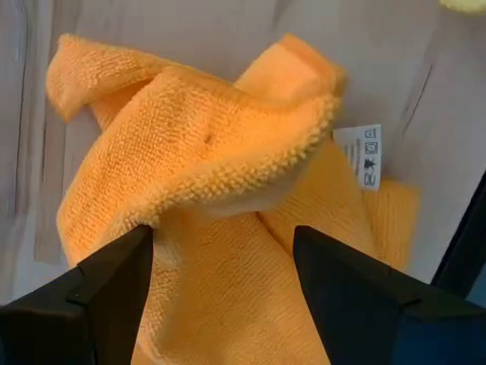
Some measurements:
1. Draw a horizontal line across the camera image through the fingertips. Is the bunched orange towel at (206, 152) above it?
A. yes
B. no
A.
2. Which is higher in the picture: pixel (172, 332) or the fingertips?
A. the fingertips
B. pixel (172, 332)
A.
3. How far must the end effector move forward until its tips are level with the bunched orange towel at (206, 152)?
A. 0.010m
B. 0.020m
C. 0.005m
B.
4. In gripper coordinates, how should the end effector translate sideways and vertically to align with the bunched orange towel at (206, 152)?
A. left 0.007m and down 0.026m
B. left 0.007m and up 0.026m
B.
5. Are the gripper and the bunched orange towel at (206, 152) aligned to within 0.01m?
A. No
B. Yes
A.
